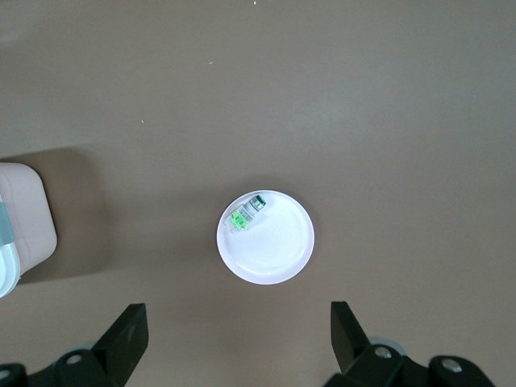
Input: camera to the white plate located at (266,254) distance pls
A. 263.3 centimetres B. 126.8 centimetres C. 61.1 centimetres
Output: C. 61.1 centimetres
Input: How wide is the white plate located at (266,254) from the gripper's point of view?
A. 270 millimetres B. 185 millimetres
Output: B. 185 millimetres
